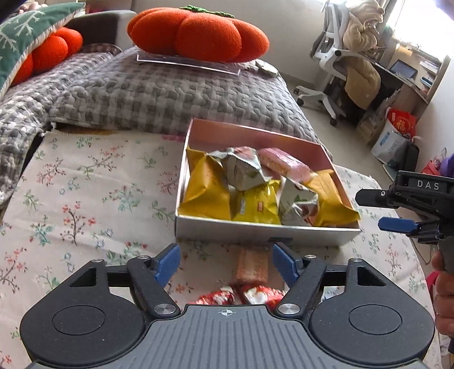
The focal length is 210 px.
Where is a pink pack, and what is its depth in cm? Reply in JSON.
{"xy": [283, 163], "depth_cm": 31.1}
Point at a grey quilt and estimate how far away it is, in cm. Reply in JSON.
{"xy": [159, 94], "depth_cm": 32.4}
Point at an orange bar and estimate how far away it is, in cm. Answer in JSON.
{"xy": [252, 267], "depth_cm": 21.9}
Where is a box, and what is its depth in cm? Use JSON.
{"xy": [263, 230], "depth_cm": 22.8}
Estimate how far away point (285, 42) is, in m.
1.681
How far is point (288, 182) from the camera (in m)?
0.259
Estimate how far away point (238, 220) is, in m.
0.250
